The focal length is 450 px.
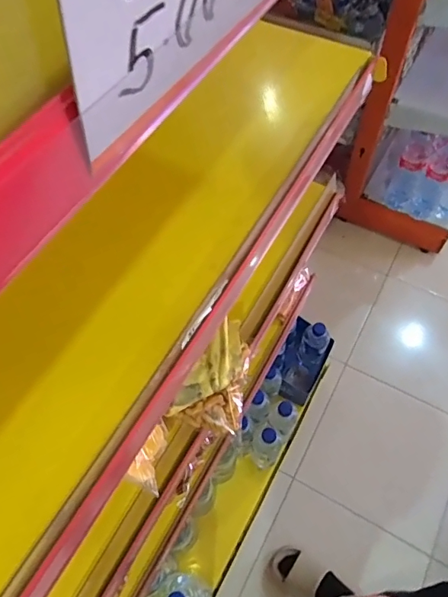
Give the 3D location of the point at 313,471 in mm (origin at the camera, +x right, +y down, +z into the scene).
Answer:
(266, 515, 1340)

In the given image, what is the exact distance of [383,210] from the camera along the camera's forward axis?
1.72 metres

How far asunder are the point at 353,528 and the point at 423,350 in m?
0.78

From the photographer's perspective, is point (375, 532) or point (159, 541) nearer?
point (159, 541)

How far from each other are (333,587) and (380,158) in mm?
1514

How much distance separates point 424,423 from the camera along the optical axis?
1396mm

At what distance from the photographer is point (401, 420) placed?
4.613 ft

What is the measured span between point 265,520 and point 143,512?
2.651 ft

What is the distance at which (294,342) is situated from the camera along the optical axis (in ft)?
4.03

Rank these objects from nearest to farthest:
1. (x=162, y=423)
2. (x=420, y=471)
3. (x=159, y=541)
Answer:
(x=162, y=423) < (x=159, y=541) < (x=420, y=471)

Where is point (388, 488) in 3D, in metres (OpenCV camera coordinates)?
(0.483, 0.557, 1.320)

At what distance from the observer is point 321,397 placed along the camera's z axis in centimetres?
141.6

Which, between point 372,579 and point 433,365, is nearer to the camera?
point 372,579

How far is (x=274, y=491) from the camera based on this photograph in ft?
4.25

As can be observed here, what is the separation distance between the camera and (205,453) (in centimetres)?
78.5

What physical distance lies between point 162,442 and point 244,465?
69.6 cm

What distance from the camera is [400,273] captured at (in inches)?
70.94

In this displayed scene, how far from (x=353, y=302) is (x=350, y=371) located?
0.41 metres

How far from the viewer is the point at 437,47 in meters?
1.31

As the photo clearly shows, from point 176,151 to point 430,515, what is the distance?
1.28 meters

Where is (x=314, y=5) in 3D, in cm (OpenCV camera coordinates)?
(25.5, -82.7, 127.3)

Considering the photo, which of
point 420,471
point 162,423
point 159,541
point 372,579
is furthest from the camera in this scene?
point 420,471

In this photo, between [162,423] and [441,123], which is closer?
[162,423]
